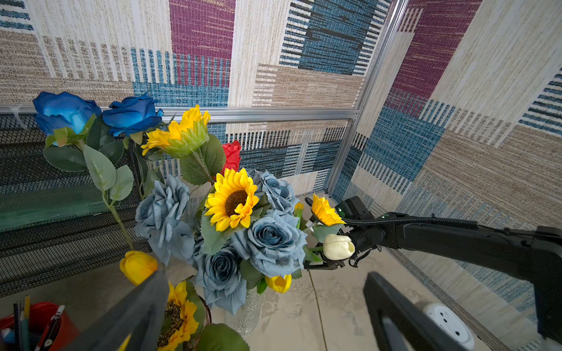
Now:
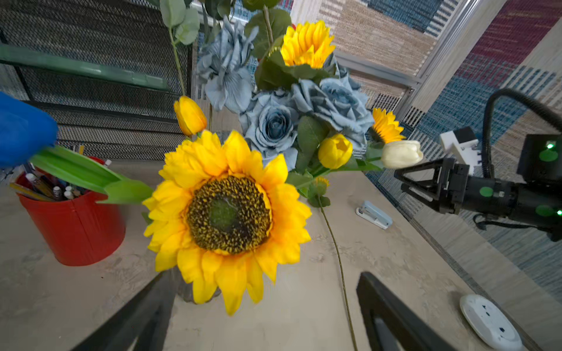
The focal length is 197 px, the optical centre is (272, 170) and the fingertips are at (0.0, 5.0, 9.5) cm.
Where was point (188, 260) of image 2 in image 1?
out of view
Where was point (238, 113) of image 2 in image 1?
[185, 259]
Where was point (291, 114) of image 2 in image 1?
[233, 257]
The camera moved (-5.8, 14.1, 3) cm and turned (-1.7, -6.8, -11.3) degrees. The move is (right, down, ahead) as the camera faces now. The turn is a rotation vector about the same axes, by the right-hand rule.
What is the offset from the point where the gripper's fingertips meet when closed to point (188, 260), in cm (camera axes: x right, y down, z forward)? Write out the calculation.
In image 1: out of view, so can't triangulate
Depth ≈ 11.7 cm
Right of the camera ≈ -5.0 cm
Down from the camera ≈ 5.0 cm
Offset = (right, down, depth) - fingertips = (-5.0, 5.0, 11.7) - (0.0, 5.0, 9.5) = (-5.0, 0.0, 2.2) cm
Between the fingers? no
